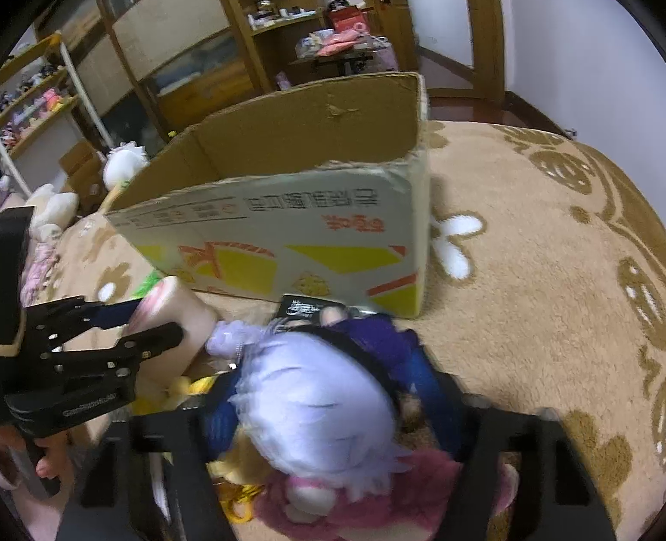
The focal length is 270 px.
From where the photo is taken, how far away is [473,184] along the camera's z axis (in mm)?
219

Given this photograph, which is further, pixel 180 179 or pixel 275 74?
pixel 275 74

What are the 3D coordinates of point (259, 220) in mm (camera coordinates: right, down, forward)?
(-34, -23, 117)

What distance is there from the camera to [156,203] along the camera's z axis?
122 millimetres

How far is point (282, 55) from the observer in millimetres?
1041

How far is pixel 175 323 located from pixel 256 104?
0.20 meters

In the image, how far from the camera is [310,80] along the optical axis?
117.1 cm

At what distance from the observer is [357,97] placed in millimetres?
181

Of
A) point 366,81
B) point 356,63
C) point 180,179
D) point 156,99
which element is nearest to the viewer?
point 366,81

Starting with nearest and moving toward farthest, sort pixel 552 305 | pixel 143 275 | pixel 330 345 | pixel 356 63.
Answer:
pixel 330 345 → pixel 552 305 → pixel 143 275 → pixel 356 63

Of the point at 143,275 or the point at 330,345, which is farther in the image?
the point at 143,275

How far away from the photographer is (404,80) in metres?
0.16

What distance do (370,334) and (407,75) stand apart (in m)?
0.18

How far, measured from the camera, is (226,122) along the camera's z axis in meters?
0.22

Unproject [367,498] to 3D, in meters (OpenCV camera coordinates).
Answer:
(0.012, 0.079, 0.066)

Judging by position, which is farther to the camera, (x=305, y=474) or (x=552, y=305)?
(x=552, y=305)

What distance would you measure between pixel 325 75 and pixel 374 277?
4.845 ft

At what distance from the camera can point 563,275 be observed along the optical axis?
138 millimetres

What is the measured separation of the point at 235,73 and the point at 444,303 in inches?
56.57

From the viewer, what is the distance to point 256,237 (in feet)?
0.43

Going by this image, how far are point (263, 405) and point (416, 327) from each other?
10.9 centimetres

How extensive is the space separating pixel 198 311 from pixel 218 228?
0.273ft

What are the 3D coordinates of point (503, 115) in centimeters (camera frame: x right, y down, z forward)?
(110.0, -102.1, 124.9)
